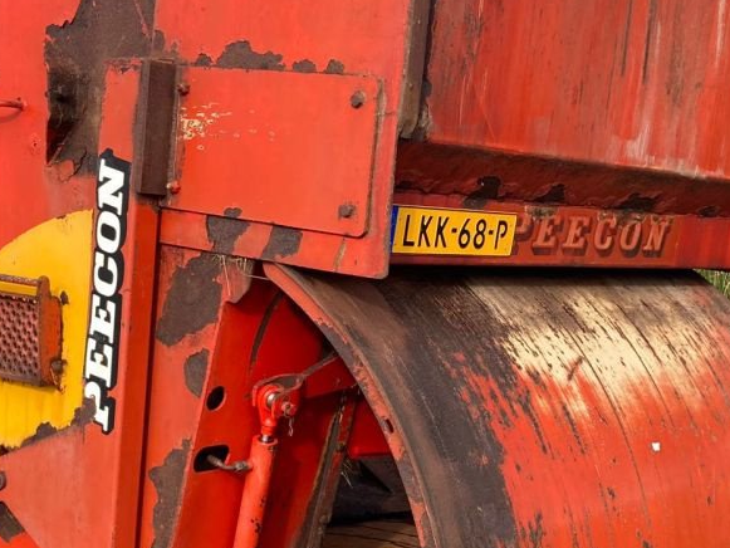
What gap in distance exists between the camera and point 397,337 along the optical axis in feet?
9.59

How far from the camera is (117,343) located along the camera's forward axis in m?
3.22

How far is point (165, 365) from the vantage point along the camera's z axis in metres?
3.21

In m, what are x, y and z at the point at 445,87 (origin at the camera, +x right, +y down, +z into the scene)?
(0.18, -0.40, 2.85)

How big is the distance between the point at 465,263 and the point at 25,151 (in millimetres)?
1259

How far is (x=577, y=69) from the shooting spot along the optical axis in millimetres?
3274

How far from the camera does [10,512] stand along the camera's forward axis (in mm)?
3587

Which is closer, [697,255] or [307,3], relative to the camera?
[307,3]

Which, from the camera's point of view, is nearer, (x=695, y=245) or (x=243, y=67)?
(x=243, y=67)

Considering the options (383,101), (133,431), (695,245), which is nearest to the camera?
(383,101)

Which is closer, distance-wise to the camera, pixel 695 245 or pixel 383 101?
pixel 383 101

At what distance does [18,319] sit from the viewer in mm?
3548

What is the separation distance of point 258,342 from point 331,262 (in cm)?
49

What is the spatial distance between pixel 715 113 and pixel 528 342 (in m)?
1.07

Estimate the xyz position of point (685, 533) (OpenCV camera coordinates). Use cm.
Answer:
(83, 67, 334)

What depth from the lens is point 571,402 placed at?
3214mm

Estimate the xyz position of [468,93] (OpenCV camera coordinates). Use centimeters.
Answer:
(23, -40, 292)

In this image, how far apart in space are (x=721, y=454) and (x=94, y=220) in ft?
6.03

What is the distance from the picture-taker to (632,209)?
3.79 m

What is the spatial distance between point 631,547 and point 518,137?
1028mm

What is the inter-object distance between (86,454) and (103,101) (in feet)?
2.92

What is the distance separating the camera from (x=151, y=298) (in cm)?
321

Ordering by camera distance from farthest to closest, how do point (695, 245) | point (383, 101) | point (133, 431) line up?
1. point (695, 245)
2. point (133, 431)
3. point (383, 101)
